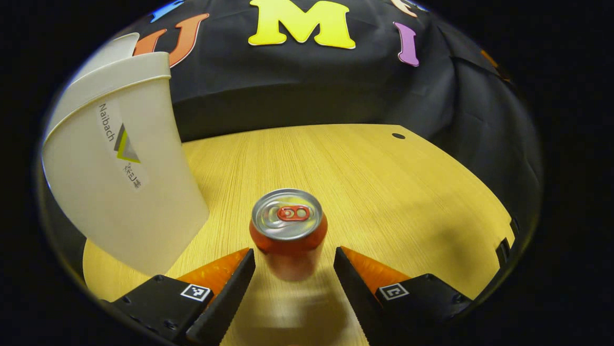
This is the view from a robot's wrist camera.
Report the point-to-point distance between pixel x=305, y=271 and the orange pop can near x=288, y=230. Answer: 2.9 inches
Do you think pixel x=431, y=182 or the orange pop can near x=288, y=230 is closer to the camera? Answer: The orange pop can near x=288, y=230
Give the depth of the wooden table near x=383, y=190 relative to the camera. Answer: 11.6 inches
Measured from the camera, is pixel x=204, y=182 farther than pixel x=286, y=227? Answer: Yes
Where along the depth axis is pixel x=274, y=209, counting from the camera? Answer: 4.5 inches
